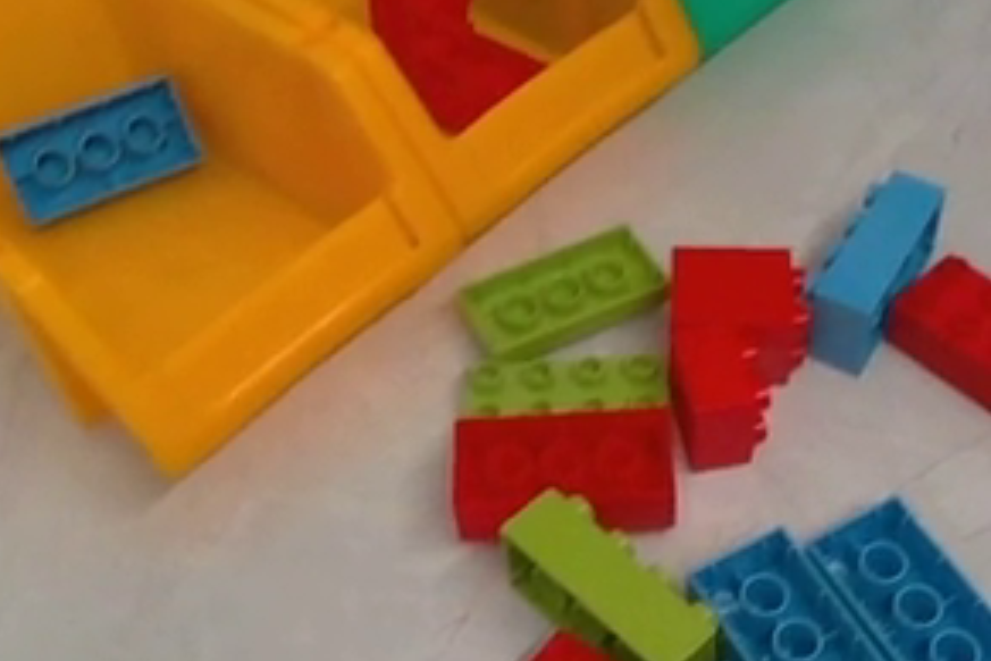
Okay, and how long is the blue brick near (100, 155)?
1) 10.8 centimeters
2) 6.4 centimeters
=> 2
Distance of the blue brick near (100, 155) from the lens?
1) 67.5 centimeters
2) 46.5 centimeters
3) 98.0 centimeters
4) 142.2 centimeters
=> 2
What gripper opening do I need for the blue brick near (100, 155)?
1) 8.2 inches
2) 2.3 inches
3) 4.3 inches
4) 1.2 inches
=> 4
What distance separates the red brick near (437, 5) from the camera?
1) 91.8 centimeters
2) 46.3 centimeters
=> 2
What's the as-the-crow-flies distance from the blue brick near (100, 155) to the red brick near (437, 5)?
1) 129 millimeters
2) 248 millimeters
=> 1
